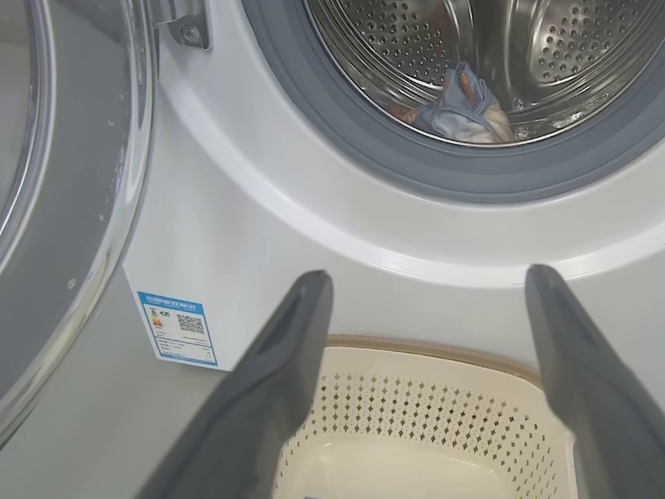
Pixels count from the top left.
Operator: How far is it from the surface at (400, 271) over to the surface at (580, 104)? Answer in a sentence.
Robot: The distance from the surface at (400, 271) to the surface at (580, 104) is 20.3 centimeters.
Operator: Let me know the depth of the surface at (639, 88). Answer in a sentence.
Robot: The surface at (639, 88) appears at a camera distance of 29.6 centimeters.
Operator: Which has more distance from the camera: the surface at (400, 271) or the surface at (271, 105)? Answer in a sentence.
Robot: Of the surface at (271, 105) and the surface at (400, 271), the one farther from the camera is the surface at (400, 271).
